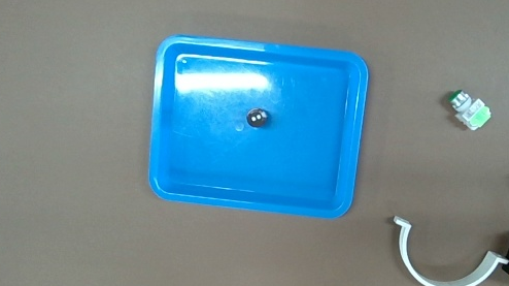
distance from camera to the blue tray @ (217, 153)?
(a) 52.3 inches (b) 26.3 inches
b

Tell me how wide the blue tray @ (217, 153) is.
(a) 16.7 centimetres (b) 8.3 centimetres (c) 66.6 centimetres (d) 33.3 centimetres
d

